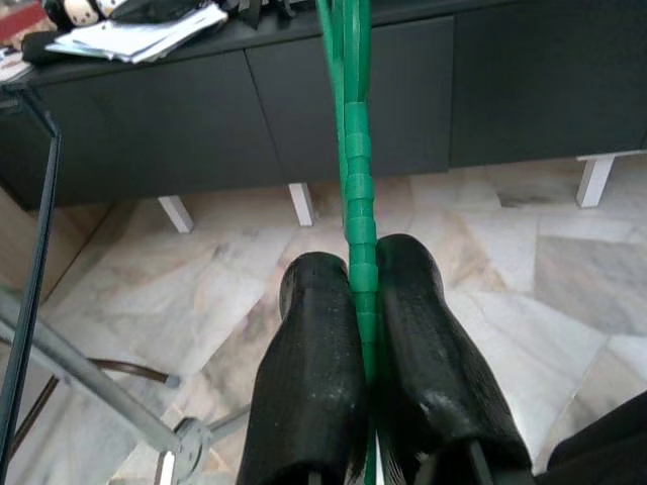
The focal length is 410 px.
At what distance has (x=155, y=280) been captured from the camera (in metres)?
1.16

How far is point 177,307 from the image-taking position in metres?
1.07

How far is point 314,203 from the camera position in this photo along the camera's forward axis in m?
1.26

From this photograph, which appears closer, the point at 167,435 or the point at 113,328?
the point at 167,435

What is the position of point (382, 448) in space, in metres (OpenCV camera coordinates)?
(0.009, 0.034, 0.068)

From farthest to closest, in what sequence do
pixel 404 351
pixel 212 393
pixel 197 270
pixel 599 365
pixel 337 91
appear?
pixel 197 270
pixel 212 393
pixel 599 365
pixel 337 91
pixel 404 351

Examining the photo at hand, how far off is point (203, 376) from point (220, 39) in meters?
0.69

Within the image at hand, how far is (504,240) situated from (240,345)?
68.3cm

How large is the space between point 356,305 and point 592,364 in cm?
88.6

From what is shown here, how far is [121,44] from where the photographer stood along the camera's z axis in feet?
2.56

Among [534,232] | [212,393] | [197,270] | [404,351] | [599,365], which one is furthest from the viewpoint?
[197,270]

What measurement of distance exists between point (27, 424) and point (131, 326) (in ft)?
1.02

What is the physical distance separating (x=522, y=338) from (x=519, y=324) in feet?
0.11

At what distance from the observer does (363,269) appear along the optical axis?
7.9cm

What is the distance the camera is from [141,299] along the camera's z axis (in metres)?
1.11

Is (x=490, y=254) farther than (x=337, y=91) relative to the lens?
Yes

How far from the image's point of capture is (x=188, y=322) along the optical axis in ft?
3.37

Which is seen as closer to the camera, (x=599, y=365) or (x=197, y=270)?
(x=599, y=365)

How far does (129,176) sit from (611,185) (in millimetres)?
1220

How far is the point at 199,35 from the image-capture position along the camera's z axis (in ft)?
2.65

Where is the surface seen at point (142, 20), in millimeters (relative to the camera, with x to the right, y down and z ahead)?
(-379, -460, 844)

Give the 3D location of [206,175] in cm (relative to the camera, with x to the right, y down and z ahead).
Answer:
(-28.5, -16.4, 98.3)

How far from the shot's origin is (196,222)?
130.0 cm
